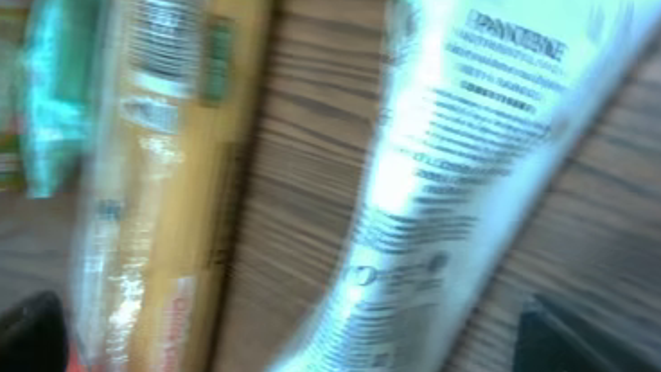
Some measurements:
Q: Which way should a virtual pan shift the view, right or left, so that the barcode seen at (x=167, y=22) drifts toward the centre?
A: Left
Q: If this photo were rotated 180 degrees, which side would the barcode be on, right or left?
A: Right
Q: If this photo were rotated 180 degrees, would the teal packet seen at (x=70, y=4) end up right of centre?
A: Yes
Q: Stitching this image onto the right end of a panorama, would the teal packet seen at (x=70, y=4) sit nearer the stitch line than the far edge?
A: Yes
